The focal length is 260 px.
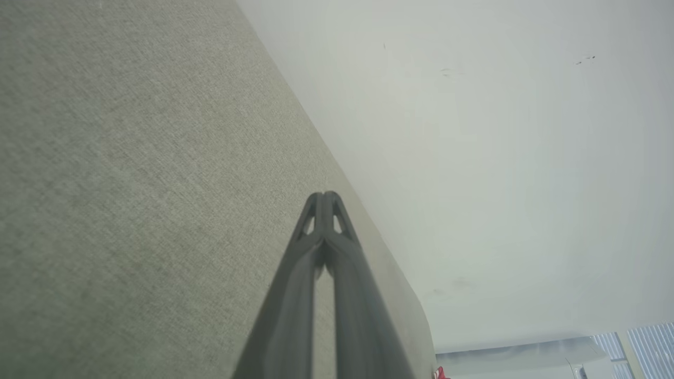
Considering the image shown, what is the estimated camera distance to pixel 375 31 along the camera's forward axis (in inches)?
20.37

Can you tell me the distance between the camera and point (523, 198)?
0.688m

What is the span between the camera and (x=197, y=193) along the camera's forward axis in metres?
0.181

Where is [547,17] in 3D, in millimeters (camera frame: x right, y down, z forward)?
(398, -311, 464)

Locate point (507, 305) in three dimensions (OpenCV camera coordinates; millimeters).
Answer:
(647, 468, 955)

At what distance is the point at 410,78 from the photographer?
1.830 ft

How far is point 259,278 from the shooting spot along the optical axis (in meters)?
0.204

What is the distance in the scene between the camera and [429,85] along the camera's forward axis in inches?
22.06

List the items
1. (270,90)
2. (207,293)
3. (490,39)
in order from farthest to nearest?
(490,39) > (270,90) > (207,293)

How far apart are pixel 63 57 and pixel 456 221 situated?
82.6 cm

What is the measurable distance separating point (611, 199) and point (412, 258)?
55.5cm

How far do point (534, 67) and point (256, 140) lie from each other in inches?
22.89

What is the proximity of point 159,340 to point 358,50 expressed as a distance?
0.563 metres

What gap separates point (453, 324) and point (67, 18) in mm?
1337

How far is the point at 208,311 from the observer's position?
0.162 metres

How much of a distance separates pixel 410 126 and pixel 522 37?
27.1cm

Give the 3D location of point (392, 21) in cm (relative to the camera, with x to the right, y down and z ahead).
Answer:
(11.0, -31.8, 50.5)

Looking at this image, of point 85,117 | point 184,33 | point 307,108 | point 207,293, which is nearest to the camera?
point 85,117

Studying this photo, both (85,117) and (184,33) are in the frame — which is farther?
(184,33)

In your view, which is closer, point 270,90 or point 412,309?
point 270,90

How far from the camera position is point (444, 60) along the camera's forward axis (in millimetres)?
529

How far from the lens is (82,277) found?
0.381 ft

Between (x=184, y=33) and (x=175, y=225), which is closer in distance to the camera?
(x=175, y=225)
